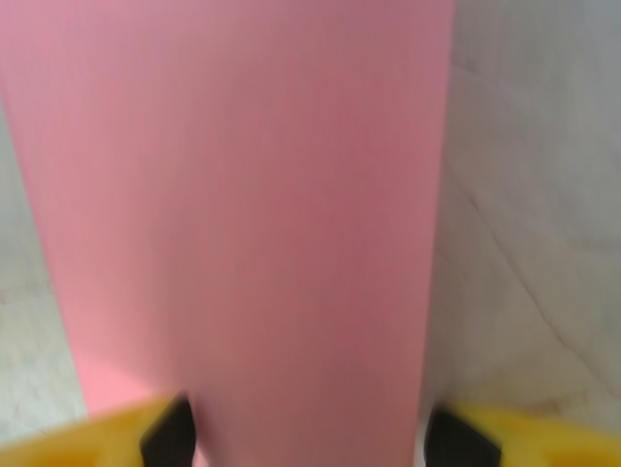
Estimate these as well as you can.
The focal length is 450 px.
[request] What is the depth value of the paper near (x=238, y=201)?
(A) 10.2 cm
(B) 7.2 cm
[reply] (B)
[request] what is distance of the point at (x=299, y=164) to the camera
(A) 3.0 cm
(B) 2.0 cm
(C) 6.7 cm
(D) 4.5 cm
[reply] (C)
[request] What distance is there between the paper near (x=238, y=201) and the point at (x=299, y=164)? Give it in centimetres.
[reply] 1.2 cm
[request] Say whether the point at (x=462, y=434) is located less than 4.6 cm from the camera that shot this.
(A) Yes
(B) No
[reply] (B)
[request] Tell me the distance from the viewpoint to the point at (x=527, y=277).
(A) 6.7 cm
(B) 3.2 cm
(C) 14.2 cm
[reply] (A)
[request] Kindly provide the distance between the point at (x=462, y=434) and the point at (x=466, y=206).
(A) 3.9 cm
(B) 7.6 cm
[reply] (A)
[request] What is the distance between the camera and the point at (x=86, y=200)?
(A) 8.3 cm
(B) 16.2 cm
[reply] (A)
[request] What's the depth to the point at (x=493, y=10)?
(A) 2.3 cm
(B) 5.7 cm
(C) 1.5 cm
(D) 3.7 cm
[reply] (B)
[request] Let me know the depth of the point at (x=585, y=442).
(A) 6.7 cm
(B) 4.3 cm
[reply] (A)
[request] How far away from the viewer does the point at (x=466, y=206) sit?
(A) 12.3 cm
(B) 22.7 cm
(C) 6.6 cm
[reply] (C)
